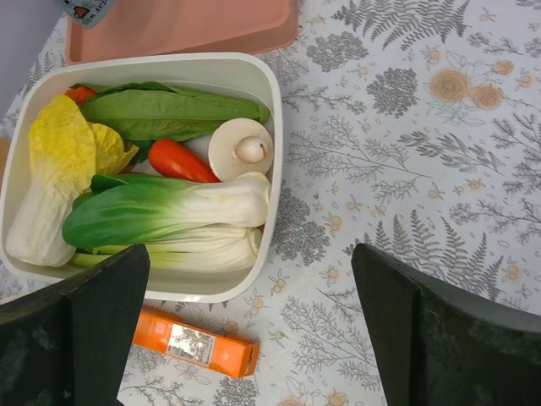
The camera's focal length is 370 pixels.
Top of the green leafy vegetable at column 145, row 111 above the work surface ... 3.0in
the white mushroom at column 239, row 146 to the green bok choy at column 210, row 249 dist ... 4.6in
